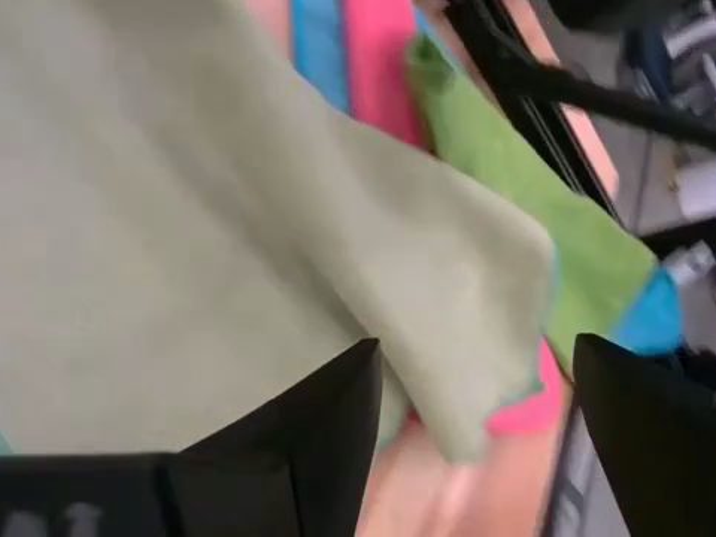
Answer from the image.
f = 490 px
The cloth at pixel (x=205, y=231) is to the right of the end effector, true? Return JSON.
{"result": false}

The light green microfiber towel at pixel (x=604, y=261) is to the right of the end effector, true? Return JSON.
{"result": true}

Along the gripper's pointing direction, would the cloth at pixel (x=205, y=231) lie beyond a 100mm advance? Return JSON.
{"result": false}

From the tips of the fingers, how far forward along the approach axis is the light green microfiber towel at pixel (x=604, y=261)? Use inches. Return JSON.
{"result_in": 8.6}

